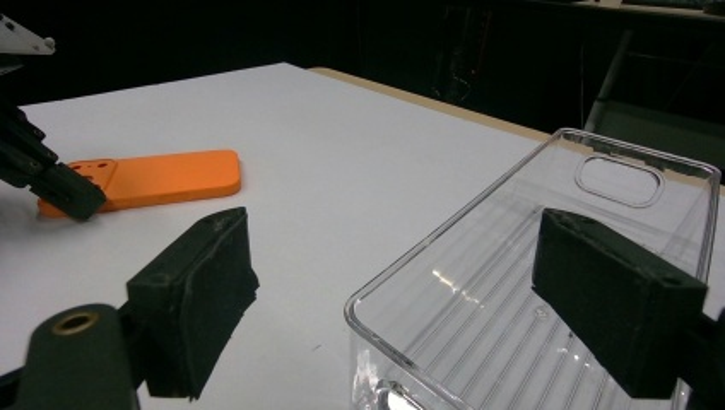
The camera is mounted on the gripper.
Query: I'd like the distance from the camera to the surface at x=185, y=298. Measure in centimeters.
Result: 6.0 centimeters.
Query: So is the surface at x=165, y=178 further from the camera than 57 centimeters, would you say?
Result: No.
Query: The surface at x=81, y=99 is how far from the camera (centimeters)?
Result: 50.7 centimeters.
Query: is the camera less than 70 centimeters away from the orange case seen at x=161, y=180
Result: Yes.
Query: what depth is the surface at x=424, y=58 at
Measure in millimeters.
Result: 1771 millimeters.
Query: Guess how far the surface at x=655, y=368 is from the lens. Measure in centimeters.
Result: 6.6 centimeters.
